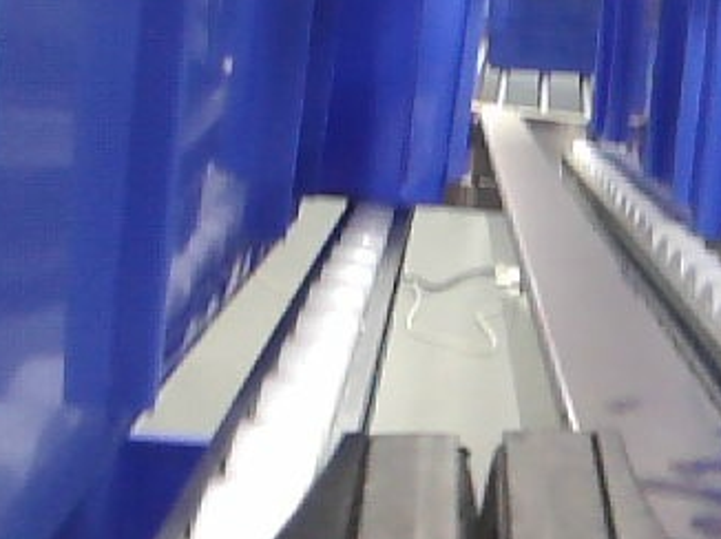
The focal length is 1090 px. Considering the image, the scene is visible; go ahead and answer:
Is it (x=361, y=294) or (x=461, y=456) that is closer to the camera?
(x=461, y=456)

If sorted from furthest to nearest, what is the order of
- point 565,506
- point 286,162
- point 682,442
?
point 286,162, point 682,442, point 565,506

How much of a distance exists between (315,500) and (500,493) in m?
0.02

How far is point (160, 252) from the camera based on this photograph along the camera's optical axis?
10.01 inches

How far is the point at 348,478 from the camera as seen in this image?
9.8cm

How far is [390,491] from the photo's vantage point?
9.5 centimetres

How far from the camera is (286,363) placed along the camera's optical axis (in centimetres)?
38.9

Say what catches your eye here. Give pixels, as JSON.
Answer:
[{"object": "thin white cable", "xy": [452, 308]}, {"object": "grey panel", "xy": [452, 387]}]

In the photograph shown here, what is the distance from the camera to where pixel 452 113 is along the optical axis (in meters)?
0.60

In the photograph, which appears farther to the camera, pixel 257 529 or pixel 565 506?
pixel 257 529

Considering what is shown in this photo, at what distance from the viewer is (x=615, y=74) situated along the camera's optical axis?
814 mm

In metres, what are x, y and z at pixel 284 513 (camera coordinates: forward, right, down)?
(0.282, -0.019, 0.061)

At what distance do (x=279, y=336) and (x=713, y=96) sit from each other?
27.6 centimetres

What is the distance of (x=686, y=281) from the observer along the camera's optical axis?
1.776 ft

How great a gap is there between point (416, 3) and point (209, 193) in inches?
11.14

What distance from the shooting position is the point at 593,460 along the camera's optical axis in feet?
0.32

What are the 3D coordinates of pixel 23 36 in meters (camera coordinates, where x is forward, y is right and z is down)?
(0.179, -0.054, -0.038)

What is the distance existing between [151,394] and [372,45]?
1.146ft
